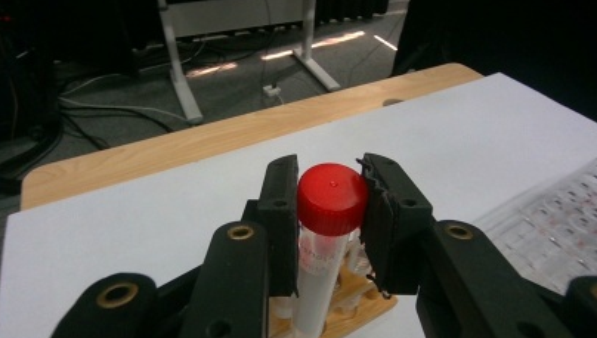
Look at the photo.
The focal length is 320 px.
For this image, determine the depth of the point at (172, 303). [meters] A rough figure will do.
0.06 m

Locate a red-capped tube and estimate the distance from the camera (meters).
(327, 238), 0.09 m

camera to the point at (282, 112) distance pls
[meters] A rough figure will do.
0.53 m

